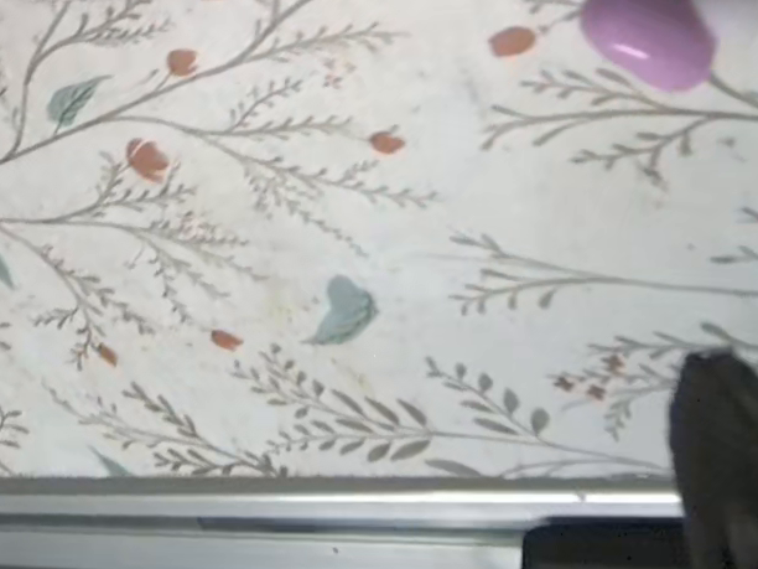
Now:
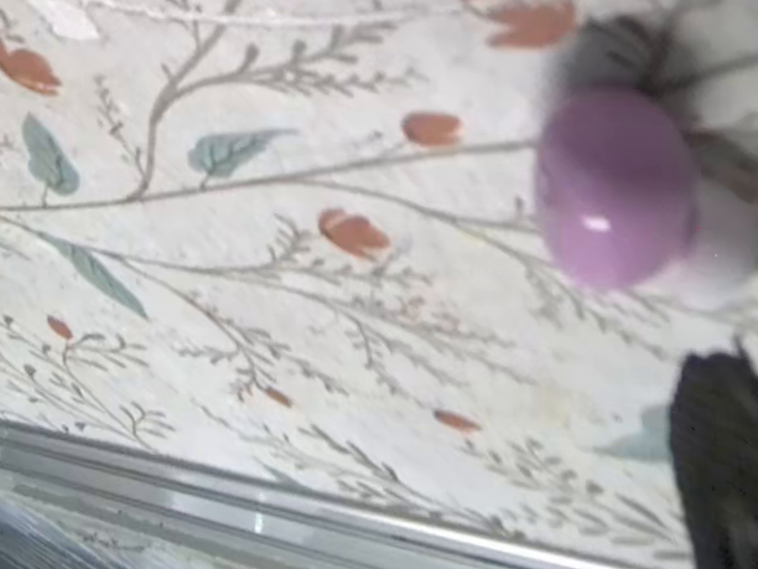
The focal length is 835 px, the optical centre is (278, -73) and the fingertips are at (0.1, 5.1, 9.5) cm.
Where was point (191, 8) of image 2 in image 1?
out of view
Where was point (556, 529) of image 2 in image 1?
[306, 453]
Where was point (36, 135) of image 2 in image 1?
out of view
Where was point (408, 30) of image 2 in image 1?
out of view
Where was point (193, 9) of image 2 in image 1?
out of view
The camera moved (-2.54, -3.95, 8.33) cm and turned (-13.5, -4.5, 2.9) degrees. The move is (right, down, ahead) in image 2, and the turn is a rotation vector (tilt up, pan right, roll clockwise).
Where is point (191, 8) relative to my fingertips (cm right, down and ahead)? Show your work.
Same point in image 1: out of view, so can't triangulate
Estimated depth ≈ 10.8 cm
Right of the camera = (x − centre x) × depth / focal length = (191 − 278) × 10.8 / 835 = -1.1 cm
Down from the camera = (y − centre y) × depth / focal length = (8 − (-73)) × 10.8 / 835 = 1.0 cm
From the fingertips = (right, down, depth) − fingertips = (-1.1, 1.0, 10.8) − (0.1, 5.1, 9.5) = (-1.2, -4.1, 1.3) cm
Is that point where the fingertips would close? no
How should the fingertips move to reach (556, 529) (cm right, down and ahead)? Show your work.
Same point in image 1: (306, 453)
Lens distortion: small
Corrected for the turn = (306, 453) rotated by (13.5, 4.5, -2.9) degrees = (385, 209)
Disparity in y = 209 − 529 = -320 px
Pixels from centre = 209 − (-73) = 282 px
Depth = (focal length × move down − pixels from centre × move ahead) / disparity = (835 × (-3.95) − 282 × 8.33) / (-320) = (-3298.25 − 2349.06) / (-320) = -5647.31 / (-320) = 17.6 cm
Right of the camera ≈ 5.9 cm
Down from the camera ≈ 11.8 cm
From the fingertips = (right, down, depth) − fingertips = (5.9, 11.8, 17.6) − (0.1, 5.1, 9.5) = (5.8, 6.7, 8.1) cm
Is that point where the fingertips would close? no
